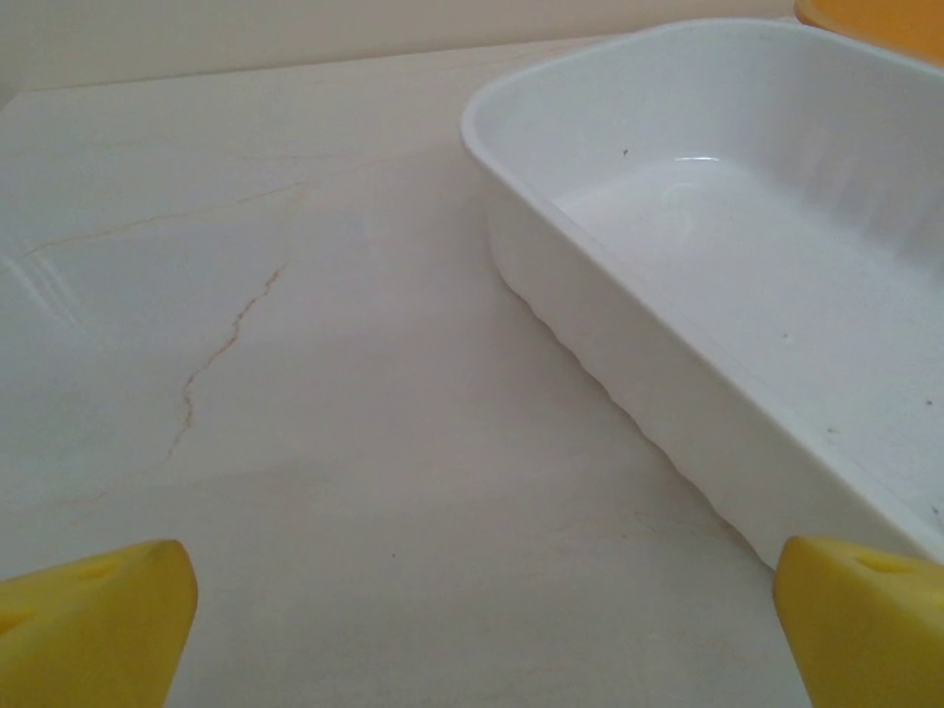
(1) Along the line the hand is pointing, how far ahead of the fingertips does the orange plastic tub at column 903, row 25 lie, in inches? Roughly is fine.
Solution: Counting only the direction the gripper points, the orange plastic tub at column 903, row 25 is ahead of the jaw tips by 11 inches.
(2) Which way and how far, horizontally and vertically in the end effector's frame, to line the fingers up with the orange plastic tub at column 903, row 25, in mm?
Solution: In the gripper frame, pointing the fingers straight at the orange plastic tub at column 903, row 25 calls for a shift of 224 millimeters to the right and 96 millimeters up.
